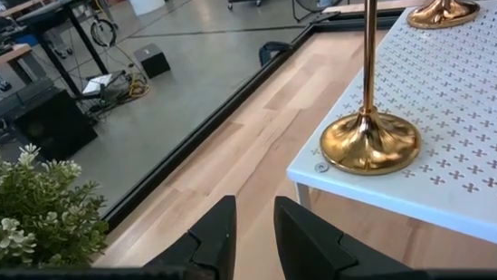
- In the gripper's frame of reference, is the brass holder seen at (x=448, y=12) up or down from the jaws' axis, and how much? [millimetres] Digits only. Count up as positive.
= 95
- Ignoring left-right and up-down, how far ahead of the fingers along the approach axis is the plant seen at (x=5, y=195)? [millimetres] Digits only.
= 124
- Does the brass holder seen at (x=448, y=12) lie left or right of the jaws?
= right
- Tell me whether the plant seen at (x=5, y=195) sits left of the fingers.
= Yes.
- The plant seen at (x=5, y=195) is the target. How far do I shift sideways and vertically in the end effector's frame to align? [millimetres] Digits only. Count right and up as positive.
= (-201, -60)
